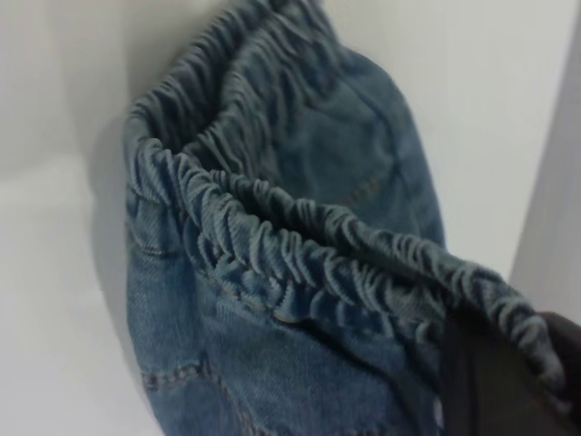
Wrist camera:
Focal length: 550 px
Q: Range to the spot at pixel x=451, y=56 in cm?
A: ~35.1 cm
Q: Find which of the spot at pixel x=566, y=246 and the spot at pixel x=500, y=69 lies farther from the camera.
A: The spot at pixel x=566, y=246
Q: Give the 3D distance separating the spot at pixel x=536, y=233 and the spot at pixel x=425, y=36. I need it in cm.
A: ~31.8 cm
Q: What's the z-distance of the spot at pixel x=433, y=31 from the camera in cm?
A: ~33.3 cm
Q: If I drew a straight line from the spot at pixel x=566, y=246 to the spot at pixel x=451, y=56, how long would it be in cm?
A: ~34.2 cm
Q: How much distance lies between the spot at pixel x=545, y=53 and the spot at pixel x=500, y=69, point to point in cm?
A: ~6.0 cm
